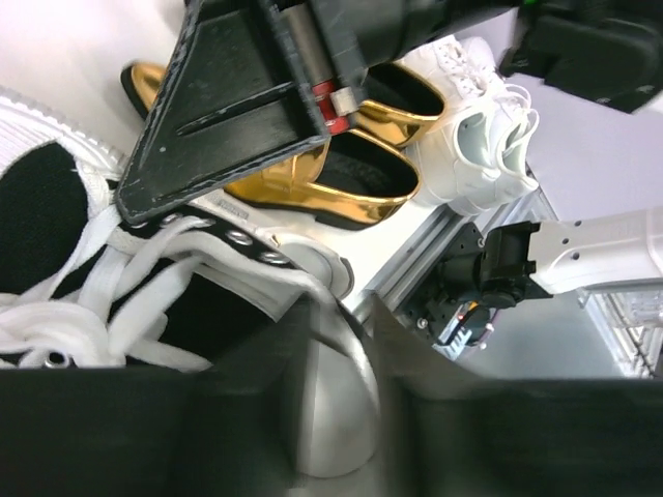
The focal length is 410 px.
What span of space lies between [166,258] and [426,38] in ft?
0.48

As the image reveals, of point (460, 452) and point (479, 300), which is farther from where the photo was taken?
point (479, 300)

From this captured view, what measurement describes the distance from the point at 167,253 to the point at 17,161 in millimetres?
57

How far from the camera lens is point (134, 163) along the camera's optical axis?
143 millimetres

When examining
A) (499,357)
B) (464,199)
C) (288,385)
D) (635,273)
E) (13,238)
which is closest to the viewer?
(288,385)

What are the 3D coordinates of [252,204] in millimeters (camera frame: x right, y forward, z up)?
(-85, 408, 45)

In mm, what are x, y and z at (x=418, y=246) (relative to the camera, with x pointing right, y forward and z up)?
(110, 548, 3)

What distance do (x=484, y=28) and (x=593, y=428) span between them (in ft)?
2.36

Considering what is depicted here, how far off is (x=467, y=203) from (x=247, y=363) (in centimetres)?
51.9

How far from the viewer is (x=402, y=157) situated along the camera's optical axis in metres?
0.41

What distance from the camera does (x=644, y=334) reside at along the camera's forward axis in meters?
0.88

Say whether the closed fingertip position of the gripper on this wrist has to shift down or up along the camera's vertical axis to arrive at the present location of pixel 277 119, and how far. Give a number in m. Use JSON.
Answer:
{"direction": "up", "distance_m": 0.068}

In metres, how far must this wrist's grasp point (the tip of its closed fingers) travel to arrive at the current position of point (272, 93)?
0.08

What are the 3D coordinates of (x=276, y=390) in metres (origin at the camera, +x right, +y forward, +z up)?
(-0.010, 0.065, -0.023)

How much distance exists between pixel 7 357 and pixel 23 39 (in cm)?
32.7

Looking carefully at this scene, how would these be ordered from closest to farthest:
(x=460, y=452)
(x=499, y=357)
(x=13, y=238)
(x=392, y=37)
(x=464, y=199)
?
(x=460, y=452) < (x=13, y=238) < (x=392, y=37) < (x=464, y=199) < (x=499, y=357)

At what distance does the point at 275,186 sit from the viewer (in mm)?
384

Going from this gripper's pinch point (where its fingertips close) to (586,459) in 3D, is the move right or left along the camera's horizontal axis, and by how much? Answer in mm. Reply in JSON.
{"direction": "right", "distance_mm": 18}

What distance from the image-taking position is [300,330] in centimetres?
10.5

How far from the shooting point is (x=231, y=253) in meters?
0.13

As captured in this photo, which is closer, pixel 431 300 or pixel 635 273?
pixel 635 273

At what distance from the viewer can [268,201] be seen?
40.5 cm

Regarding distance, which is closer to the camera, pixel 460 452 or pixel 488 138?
pixel 460 452

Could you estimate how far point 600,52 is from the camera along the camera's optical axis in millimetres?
166

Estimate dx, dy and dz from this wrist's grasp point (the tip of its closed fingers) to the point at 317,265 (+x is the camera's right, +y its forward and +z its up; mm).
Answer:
(-20, 243, 3)

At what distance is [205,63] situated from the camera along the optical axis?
14.5 centimetres
